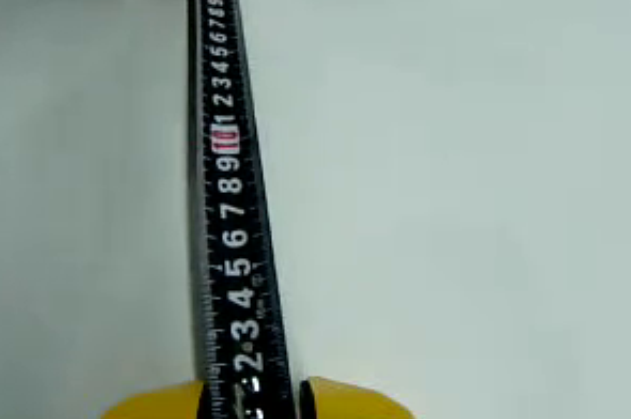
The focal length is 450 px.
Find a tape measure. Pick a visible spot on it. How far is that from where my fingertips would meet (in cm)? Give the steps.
Where the fingertips would meet: at (275, 375), depth: about 12.5 cm
Tape measure: at (251, 390), depth: about 11.4 cm
Forward = object depth - fingertip depth = 11.4 - 12.5 = -1.1 cm
Right of the fingertips: about -0.7 cm
Down from the fingertips: about -0.1 cm
Total distance = sqrt(forward^2 + right^2 + down^2) = sqrt((-1.1)^2 + (-0.7)^2 + (-0.1)^2) = 1.3 cm
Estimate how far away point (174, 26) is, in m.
0.219
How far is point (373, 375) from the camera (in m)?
0.133
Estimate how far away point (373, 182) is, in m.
0.172
